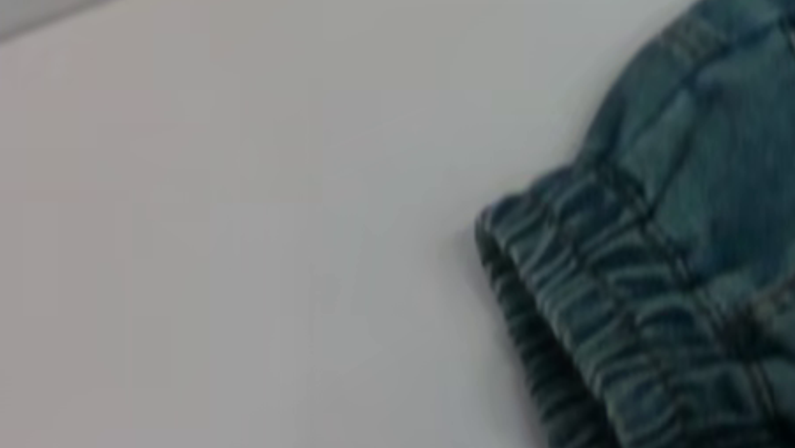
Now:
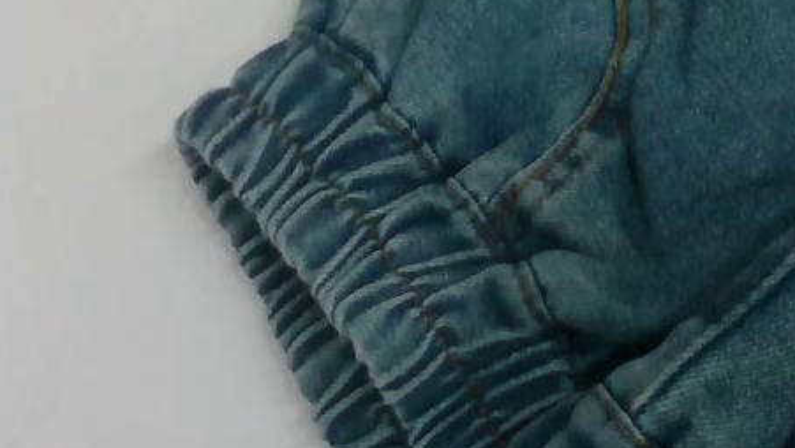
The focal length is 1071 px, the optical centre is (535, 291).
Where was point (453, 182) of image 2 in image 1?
[699, 292]
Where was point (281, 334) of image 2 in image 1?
[534, 393]
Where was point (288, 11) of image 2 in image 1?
[574, 141]
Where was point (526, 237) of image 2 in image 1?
[755, 344]
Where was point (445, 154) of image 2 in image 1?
[693, 269]
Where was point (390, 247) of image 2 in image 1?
[643, 334]
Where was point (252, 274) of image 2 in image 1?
[517, 342]
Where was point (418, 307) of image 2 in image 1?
[663, 385]
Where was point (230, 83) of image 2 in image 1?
[525, 190]
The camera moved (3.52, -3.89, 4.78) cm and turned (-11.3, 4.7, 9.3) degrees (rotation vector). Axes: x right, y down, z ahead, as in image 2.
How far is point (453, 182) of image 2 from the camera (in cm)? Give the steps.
Match in image 1: (699, 292)
Lens distortion: small
With the camera's turn undone = (699, 292) rotated by (11.3, -4.7, -9.3) degrees = (593, 60)
Disparity in x = 593 - 453 = 140 px
Pixels from centre = 593 - 535 = 58 px
Depth = (focal length × move right - pixels from centre × move ahead) / disparity = (1071 × 3.52 - 58 × 4.78) / 140 = (3769.92 - 277.24) / 140 = 3492.68 / 140 = 24.9 cm
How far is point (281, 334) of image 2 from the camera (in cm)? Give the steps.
Match in image 1: (534, 393)
Lens distortion: small
With the camera's turn undone = (534, 393) rotated by (11.3, -4.7, -9.3) degrees = (445, 188)
Disparity in x = 445 - 281 = 164 px
Pixels from centre = 445 - 535 = -90 px
Depth = (focal length × move right - pixels from centre × move ahead) / disparity = (1071 × 3.52 - (-90) × 4.78) / 164 = (3769.92 - (-430.2)) / 164 = 4200.12 / 164 = 25.6 cm
